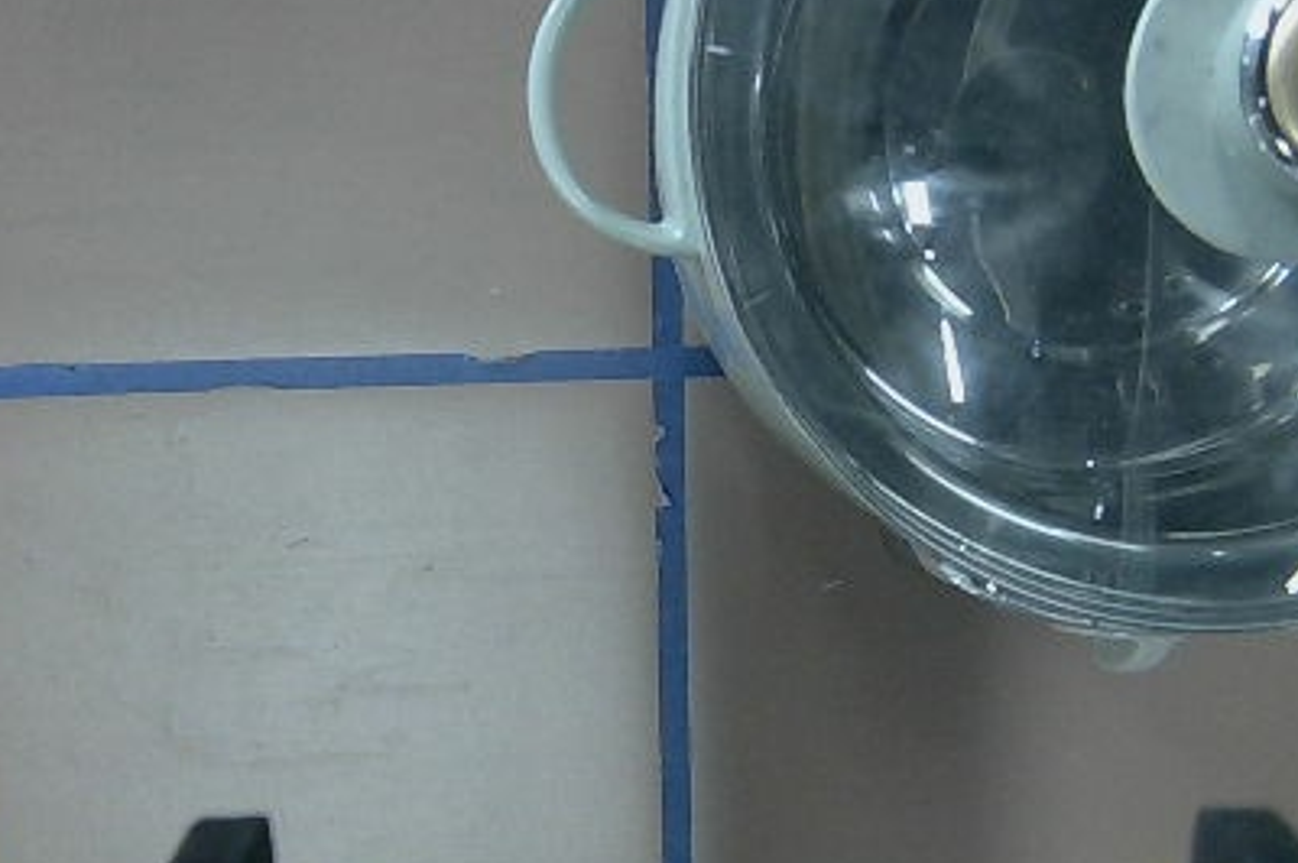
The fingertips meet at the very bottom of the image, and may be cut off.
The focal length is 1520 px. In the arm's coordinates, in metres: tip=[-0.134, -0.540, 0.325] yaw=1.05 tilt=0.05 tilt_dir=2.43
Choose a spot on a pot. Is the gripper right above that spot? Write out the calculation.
Pot: pixel (1147, 85)
Going straight down, the gripper lands at: (670, 454)
Offset right in the picture ~ 0.091 m
Offset up in the picture ~ 0.093 m
Picture right, in the arm's axes = (cos(yaw), sin(yaw)) = (cos(1.05), sin(1.05)) = (0.498, 0.867)
Picture up, in the arm's axes = (-sin(yaw), cos(yaw)) = (-0.867, 0.498)
Move = offset right * picture right + offset up * picture up = 0.091 * (0.498, 0.867) + 0.093 * (-0.867, 0.498) = (-0.035, 0.125) m
Goal = tip + move = (-0.134, -0.540) + (-0.035, 0.125) = (-0.169, -0.415) m
Distance to move = sqrt((-0.035)**2 + 0.125**2) = 0.130 m
Lined up (within 0.02 m)? 0.130 >= 0.02, so no
